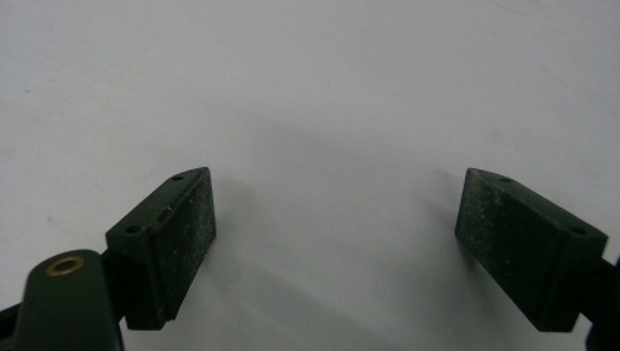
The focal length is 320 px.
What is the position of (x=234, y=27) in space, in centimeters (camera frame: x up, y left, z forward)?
(8.0, 4.0, 16.9)

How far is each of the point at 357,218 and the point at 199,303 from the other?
7.0 centimetres

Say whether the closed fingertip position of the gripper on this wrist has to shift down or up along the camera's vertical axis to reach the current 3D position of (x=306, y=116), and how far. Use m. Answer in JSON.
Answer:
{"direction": "up", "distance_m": 0.037}

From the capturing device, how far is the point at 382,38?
170 mm

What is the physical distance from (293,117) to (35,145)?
115 millimetres

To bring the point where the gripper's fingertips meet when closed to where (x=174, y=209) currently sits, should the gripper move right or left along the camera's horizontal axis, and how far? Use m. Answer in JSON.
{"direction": "left", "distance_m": 0.042}

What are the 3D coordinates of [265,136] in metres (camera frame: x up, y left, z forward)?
(0.018, 0.020, 0.146)

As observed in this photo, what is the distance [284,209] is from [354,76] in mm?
77

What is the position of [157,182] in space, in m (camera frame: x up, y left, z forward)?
(-0.002, 0.065, 0.137)

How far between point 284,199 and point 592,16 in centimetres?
20.5

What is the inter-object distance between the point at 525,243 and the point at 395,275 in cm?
5.7

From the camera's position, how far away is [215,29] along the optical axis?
0.551 ft

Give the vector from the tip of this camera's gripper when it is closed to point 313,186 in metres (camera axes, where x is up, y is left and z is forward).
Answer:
(0.004, 0.007, 0.026)

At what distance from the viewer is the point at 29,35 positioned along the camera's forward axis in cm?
16.2

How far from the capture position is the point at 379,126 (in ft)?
0.491

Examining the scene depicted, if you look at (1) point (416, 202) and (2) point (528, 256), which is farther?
(1) point (416, 202)

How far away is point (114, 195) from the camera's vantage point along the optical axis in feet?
0.437

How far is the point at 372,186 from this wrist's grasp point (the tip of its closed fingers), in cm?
3.3

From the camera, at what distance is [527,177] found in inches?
5.62

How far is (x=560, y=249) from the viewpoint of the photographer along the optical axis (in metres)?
0.069

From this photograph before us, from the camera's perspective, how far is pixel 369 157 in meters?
0.144

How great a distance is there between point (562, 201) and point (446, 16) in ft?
0.372

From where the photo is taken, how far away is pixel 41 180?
0.134 meters

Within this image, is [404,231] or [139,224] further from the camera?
[404,231]

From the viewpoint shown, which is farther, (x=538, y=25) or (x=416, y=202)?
(x=538, y=25)

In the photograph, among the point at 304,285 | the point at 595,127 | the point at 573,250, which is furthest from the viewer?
the point at 595,127

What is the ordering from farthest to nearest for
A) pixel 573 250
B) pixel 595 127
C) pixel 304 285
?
pixel 595 127 > pixel 304 285 > pixel 573 250
